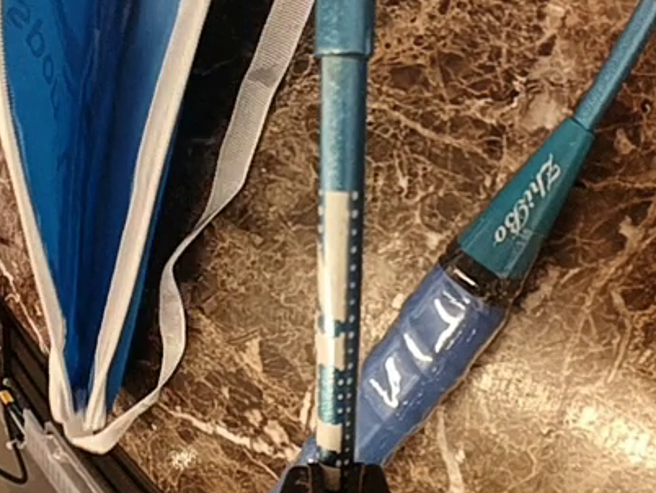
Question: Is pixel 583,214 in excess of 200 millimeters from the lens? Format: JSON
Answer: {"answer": false}

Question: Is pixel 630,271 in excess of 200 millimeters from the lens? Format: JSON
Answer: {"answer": false}

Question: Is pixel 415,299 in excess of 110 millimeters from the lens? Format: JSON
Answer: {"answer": true}

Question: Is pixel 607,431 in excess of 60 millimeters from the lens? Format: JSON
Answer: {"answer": true}

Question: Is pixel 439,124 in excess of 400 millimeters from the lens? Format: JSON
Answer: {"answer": false}

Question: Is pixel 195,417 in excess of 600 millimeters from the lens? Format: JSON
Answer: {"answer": false}

